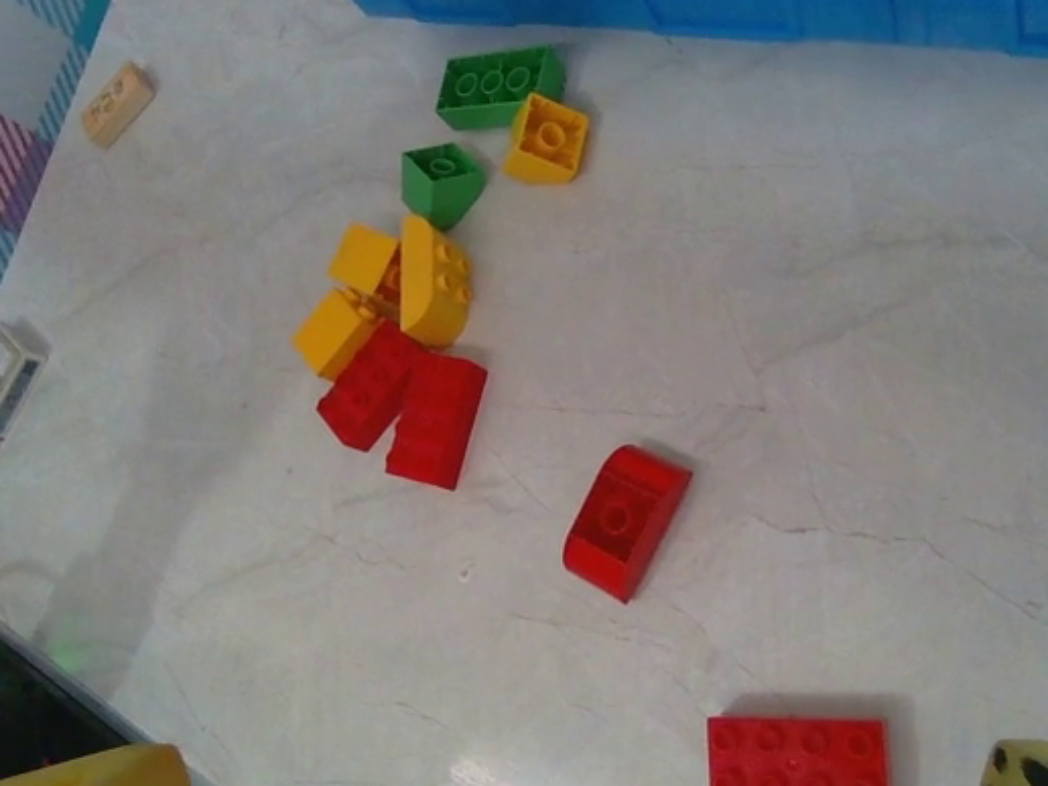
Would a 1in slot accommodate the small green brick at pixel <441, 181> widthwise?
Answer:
no
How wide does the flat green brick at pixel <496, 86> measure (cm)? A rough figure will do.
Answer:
4cm
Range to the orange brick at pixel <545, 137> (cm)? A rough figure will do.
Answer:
40cm
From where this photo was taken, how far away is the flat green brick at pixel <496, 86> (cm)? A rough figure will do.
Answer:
42cm
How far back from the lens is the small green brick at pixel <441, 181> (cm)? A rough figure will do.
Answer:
41cm
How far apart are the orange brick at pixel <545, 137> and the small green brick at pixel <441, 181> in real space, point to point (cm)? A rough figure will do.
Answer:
6cm
